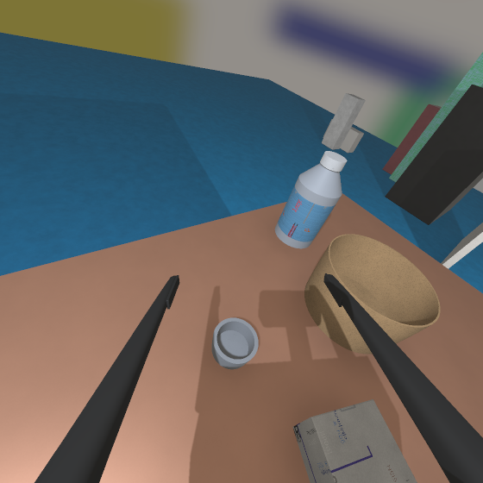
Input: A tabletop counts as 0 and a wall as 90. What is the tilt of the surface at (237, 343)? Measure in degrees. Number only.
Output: 0
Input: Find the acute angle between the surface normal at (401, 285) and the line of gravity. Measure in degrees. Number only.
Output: 86
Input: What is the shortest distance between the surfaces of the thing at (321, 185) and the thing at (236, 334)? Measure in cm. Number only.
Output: 17
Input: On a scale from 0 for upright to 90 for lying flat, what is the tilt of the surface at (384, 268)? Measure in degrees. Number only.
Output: 4
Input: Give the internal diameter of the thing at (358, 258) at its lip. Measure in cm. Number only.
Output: 12
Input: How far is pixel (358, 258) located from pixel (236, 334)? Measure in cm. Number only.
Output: 20
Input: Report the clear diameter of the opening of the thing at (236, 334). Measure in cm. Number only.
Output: 4
